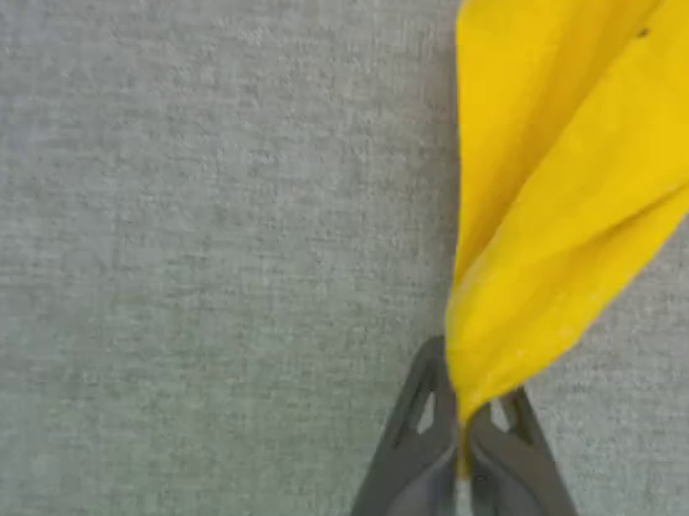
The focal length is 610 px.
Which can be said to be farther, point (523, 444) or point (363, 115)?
point (363, 115)

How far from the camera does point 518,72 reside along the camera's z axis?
110 millimetres

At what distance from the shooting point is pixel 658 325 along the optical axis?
112 mm

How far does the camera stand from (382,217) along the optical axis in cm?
11.6

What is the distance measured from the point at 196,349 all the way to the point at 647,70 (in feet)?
0.305

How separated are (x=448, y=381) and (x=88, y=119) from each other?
80 millimetres

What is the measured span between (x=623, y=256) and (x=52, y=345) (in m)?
0.101

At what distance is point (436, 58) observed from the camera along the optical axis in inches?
4.73

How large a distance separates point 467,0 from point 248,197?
0.180 ft

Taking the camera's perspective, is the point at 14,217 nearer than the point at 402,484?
No

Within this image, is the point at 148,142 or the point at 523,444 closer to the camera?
the point at 523,444

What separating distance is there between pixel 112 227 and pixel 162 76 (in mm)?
29

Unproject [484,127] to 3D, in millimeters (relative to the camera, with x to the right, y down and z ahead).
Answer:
(26, -24, 110)

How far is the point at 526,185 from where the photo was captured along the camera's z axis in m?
0.099

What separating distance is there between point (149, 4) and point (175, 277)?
0.168ft

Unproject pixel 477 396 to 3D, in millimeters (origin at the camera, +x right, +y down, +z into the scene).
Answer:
(20, 20, 87)

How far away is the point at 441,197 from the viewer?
11.6 cm

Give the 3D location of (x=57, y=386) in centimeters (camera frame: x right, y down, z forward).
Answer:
(-4.9, 2.3, 11.2)

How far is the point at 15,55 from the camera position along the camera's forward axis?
4.75 inches

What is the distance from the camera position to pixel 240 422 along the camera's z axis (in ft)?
0.366

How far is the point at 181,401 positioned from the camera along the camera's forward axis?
0.112m
